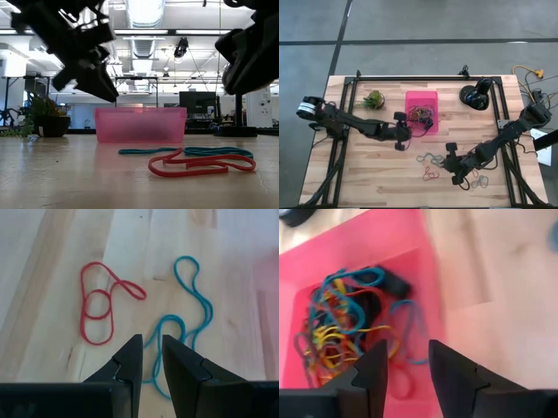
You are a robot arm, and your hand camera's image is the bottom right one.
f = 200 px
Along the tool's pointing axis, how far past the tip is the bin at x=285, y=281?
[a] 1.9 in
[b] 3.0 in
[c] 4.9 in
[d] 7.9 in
[d]
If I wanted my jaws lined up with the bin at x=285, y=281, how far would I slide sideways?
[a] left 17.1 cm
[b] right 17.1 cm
[a]
